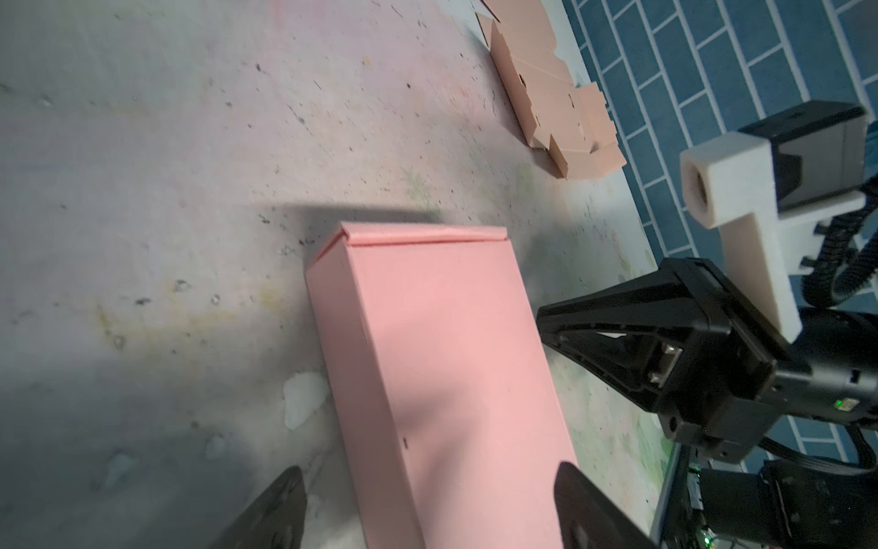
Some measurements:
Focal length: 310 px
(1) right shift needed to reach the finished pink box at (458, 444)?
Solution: Yes.
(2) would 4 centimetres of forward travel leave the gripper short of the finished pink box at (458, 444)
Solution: No.
